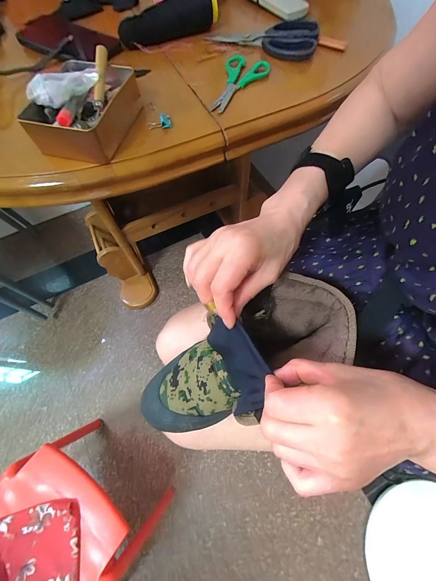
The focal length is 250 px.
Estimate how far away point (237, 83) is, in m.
0.338
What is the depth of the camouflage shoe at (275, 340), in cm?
28.5
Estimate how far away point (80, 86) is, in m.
0.267
